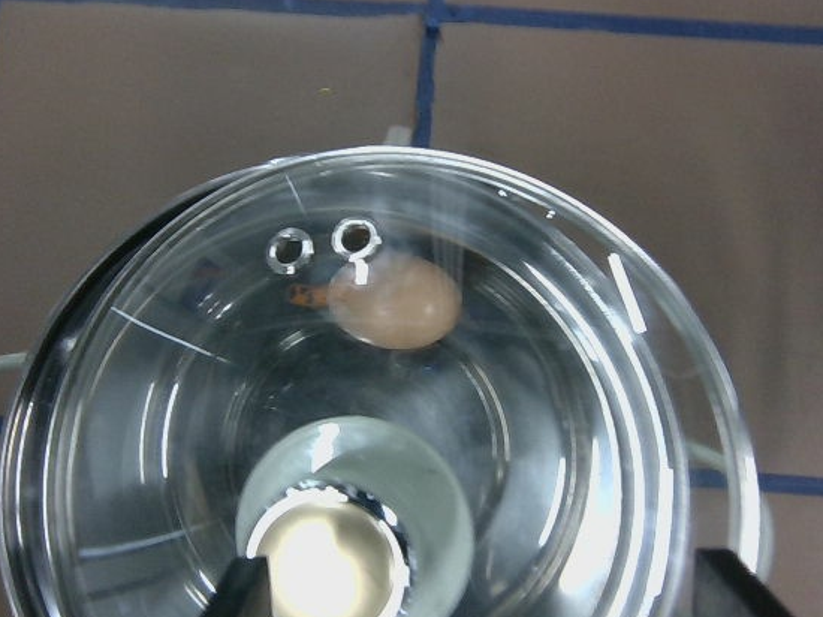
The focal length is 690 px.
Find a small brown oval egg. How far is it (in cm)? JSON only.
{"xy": [397, 301], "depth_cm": 29.4}
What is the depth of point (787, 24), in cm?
36.5
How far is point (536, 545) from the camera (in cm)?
30.0
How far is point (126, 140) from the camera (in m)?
0.374
